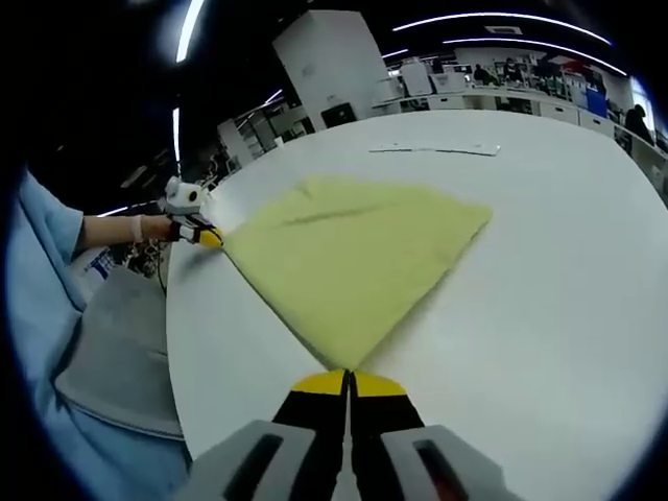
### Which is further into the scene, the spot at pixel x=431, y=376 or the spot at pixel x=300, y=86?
The spot at pixel x=300, y=86 is further.

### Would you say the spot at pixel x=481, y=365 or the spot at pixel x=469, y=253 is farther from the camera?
The spot at pixel x=469, y=253 is further.

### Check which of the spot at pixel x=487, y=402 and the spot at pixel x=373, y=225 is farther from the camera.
I think the spot at pixel x=373, y=225.

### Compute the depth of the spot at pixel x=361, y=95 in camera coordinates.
Around 82.7 inches.

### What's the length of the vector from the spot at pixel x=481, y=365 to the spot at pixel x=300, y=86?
Close to 133.4 inches.

